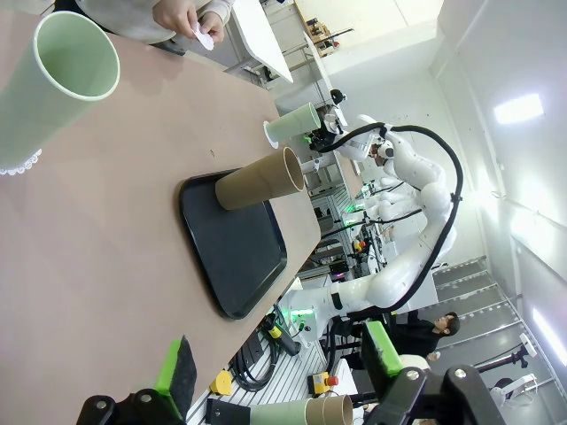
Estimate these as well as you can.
The tan cup at column 275, row 176: how long (cm)?
around 16.9 centimetres
